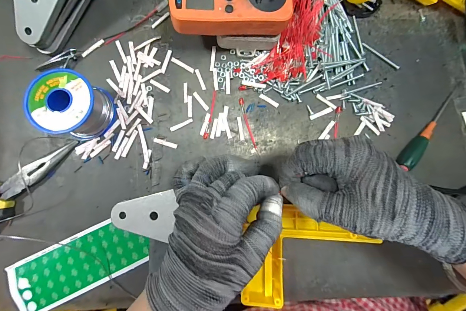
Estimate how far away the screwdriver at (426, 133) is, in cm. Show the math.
Edges: (456, 87), (396, 161)
Real span across the view ≈ 12.0 cm
Span in the image = √((456 − 396)² + (161 − 87)²) = 95 px
Focal length ≈ 250 px
Depth = focal length × real span / span in the image = 250 × 12.0 / 95 = 31.6 cm
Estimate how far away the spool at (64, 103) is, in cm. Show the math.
Edges: (23, 103), (114, 103)
Real span across the view ≈ 10.1 cm
Span in the image = 114 − 23 = 91 px
Depth = focal length × real span / span in the image = 250 × 10.1 / 91 = 27.7 cm
